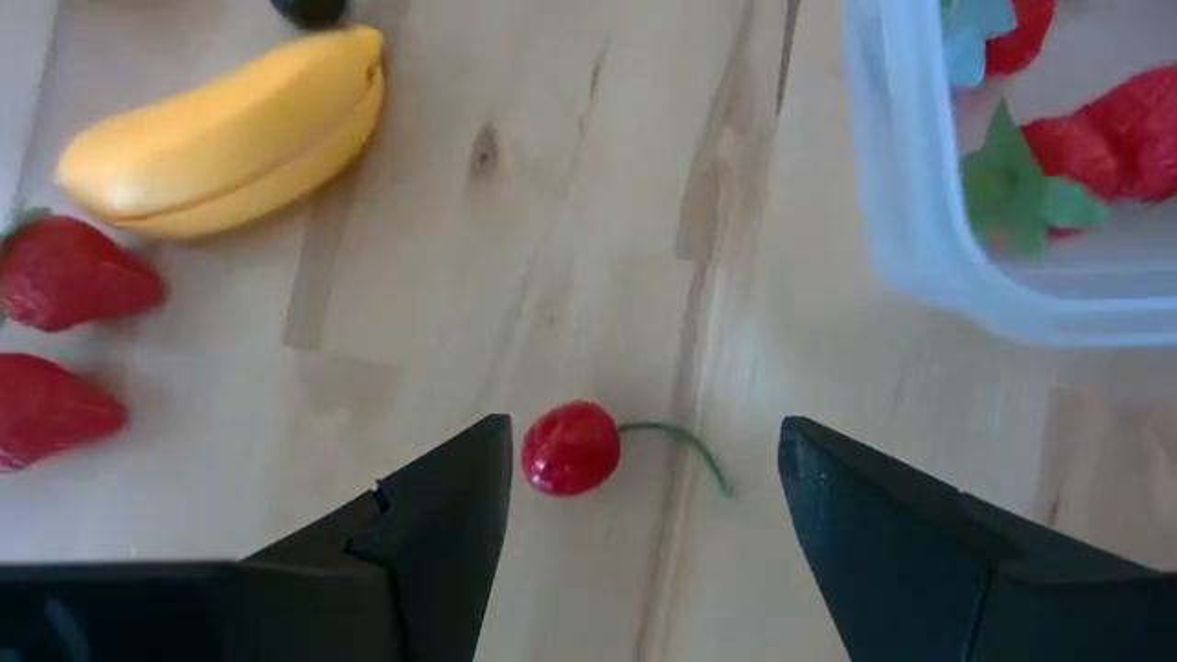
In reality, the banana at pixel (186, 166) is 4 centimeters wide.
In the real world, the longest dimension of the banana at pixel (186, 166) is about 8 centimeters.
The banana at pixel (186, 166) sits 15 centimeters from the camera.
